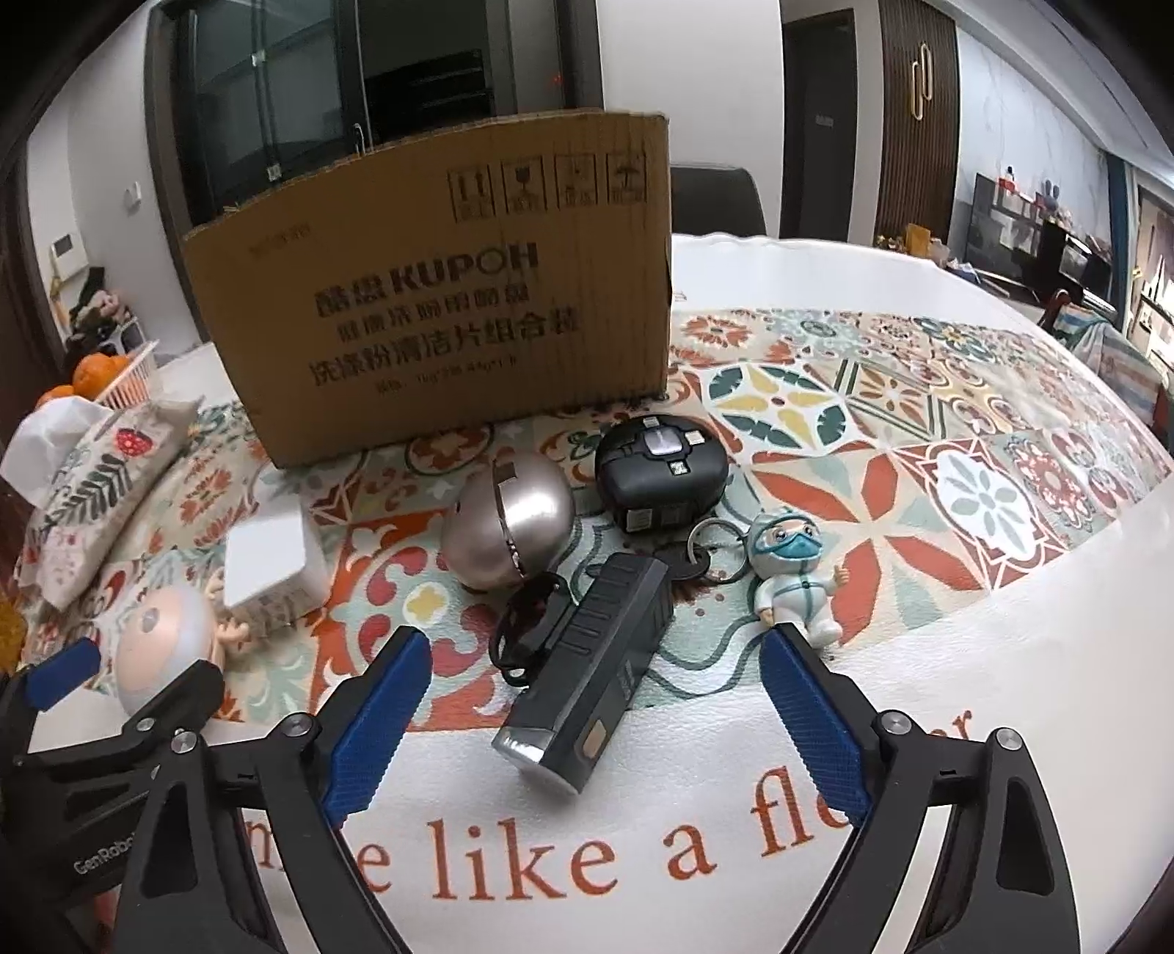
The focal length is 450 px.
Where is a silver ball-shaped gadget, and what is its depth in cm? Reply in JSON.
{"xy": [511, 529], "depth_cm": 13.5}
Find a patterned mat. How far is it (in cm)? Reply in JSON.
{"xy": [918, 456], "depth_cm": 19.7}
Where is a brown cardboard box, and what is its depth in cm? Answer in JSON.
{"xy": [470, 316], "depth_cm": 18.3}
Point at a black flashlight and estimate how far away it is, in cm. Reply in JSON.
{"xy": [595, 676], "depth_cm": 10.7}
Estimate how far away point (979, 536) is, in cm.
15.7
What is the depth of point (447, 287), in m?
0.170
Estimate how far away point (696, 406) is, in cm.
23.4
